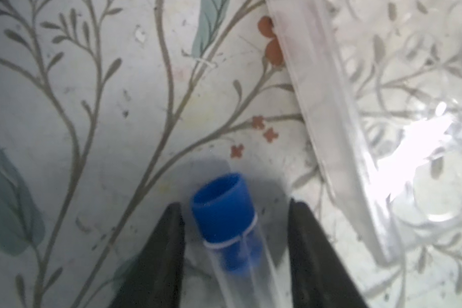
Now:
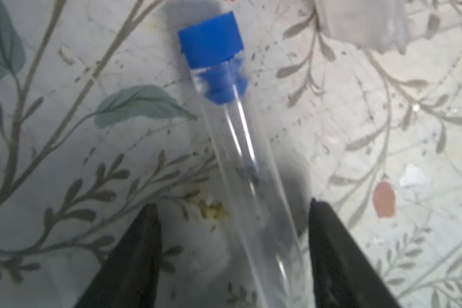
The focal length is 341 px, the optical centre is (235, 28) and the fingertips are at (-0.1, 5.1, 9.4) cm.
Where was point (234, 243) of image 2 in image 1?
out of view
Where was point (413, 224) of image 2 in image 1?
out of view
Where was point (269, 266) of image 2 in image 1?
out of view
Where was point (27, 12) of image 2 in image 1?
[45, 185]
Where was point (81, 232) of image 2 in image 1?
out of view
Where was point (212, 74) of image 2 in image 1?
[226, 250]
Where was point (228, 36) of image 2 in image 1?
[238, 213]
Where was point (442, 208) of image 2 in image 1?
out of view
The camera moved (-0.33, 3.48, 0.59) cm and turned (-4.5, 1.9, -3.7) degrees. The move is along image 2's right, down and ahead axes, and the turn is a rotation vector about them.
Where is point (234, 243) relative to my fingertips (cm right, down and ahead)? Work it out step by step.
Same point in image 1: out of view, so can't triangulate
Depth by eye: about 10.0 cm
Right of the camera: about 0.0 cm
Down from the camera: about 5.9 cm
Offset = (right, down, depth) - fingertips = (0.0, 5.9, 10.0) - (-0.1, 5.1, 9.4) = (0.1, 0.8, 0.6) cm
Between the fingers? maybe
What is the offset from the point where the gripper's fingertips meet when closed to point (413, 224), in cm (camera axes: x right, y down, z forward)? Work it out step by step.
Same point in image 1: out of view, so can't triangulate
Depth by eye: about 10.4 cm
Right of the camera: about 5.5 cm
Down from the camera: about 5.6 cm
Offset = (right, down, depth) - fingertips = (5.5, 5.6, 10.4) - (-0.1, 5.1, 9.4) = (5.6, 0.5, 1.0) cm
Between the fingers? no
